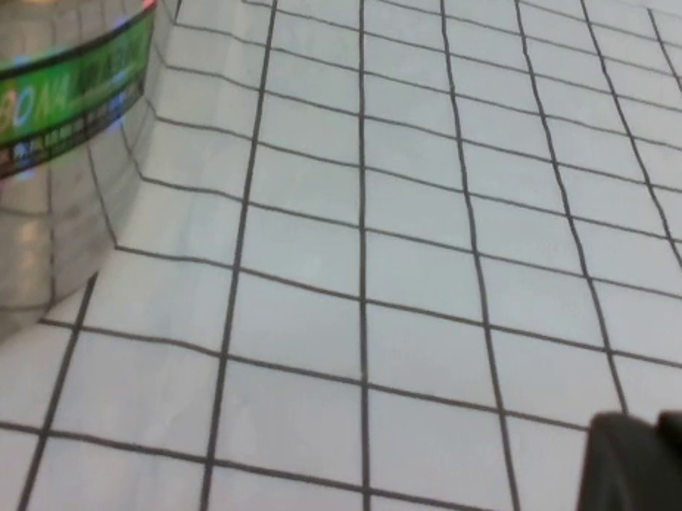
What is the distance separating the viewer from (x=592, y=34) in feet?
1.95

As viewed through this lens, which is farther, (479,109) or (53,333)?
(479,109)

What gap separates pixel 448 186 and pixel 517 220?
0.04m

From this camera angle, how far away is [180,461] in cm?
28.7

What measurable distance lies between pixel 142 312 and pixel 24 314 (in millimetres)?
45

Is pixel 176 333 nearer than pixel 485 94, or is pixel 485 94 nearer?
pixel 176 333

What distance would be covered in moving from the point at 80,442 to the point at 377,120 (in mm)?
241

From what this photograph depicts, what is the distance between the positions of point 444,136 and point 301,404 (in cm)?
19.8

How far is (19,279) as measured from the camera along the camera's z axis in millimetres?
279

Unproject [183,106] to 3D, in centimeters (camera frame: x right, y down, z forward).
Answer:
(-7.4, -7.0, 41.8)

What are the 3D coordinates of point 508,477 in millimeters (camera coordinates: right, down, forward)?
(59, 79, 322)

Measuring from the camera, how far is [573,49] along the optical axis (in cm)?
57.2

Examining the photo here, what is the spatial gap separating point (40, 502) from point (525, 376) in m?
0.19

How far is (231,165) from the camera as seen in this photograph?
1.307 ft

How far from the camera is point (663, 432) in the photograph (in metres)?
0.11

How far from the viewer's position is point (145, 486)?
27.8 centimetres

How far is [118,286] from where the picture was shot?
330 mm

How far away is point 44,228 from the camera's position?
0.889 feet

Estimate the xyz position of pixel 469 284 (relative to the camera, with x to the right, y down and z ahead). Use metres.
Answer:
(0.055, 0.013, 0.388)

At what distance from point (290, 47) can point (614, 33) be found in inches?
9.62

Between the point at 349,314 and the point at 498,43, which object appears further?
the point at 498,43
